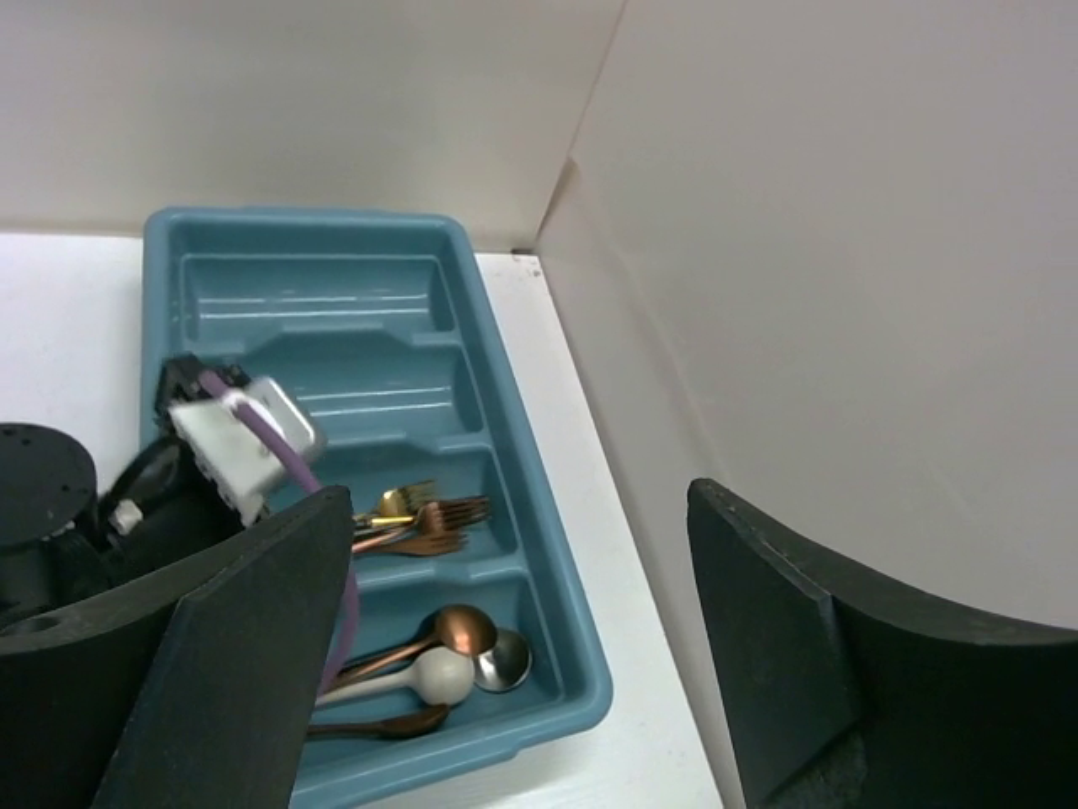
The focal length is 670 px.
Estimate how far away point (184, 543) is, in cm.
30.3
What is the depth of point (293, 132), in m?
0.644
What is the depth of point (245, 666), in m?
0.095
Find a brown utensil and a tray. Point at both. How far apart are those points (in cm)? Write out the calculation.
Brown utensil: pixel (410, 725), depth: about 46.7 cm
Tray: pixel (260, 273), depth: about 65.2 cm
Difference across the image: about 40.1 cm
Depth difference = 65.2 - 46.7 = 18.5 cm
Straight-line distance = sqrt(difference across the image^2 + depth difference^2) = sqrt(40.1^2 + 18.5^2) = 44.2 cm
